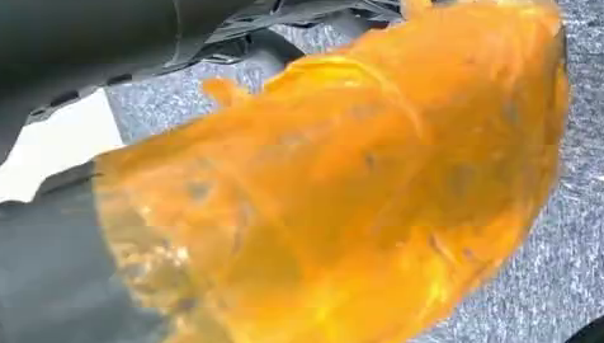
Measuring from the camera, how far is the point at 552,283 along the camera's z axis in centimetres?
77.5

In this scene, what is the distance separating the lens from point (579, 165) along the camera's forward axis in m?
0.678

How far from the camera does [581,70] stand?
0.624 metres

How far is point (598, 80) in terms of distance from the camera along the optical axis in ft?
2.025

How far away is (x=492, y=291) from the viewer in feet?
2.851

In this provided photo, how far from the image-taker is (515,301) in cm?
83.9
